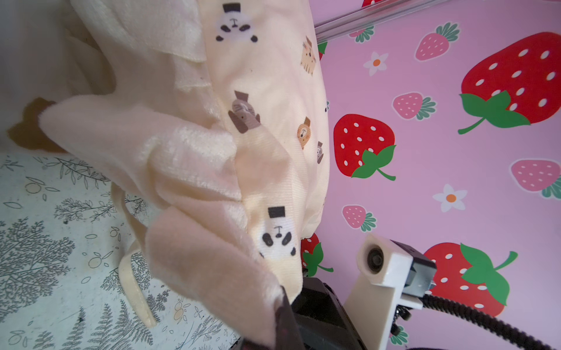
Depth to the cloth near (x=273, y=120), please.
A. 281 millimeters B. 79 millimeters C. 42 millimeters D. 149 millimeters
D.
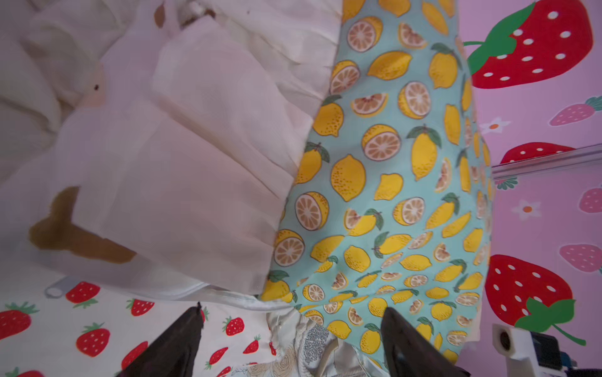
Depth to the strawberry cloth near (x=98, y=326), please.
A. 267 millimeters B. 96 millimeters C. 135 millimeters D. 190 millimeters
C.
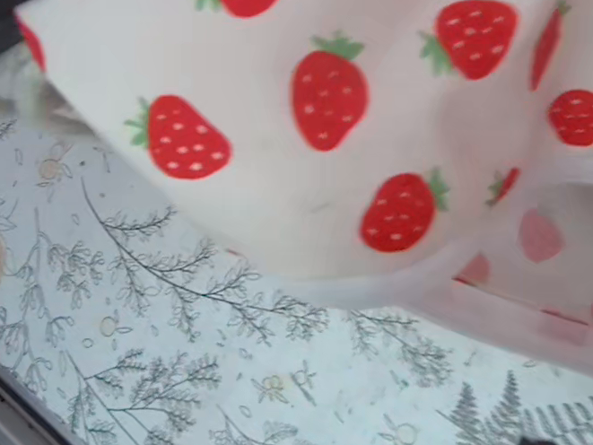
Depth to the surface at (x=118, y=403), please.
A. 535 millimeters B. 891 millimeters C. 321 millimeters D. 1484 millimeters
C.
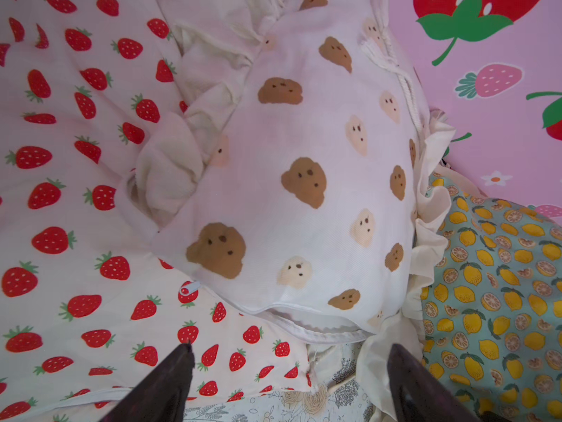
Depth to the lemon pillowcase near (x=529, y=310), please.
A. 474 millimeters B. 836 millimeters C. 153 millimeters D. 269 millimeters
D.
